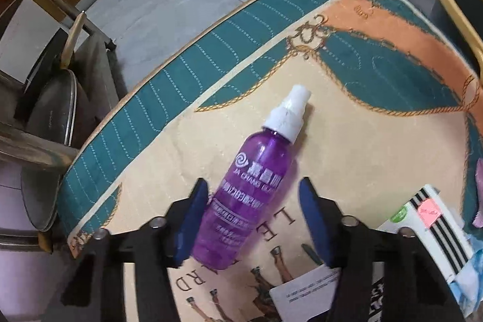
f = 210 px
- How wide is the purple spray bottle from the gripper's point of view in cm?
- Approximately 2.8 cm.
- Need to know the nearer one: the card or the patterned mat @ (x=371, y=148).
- The card is nearer the lens.
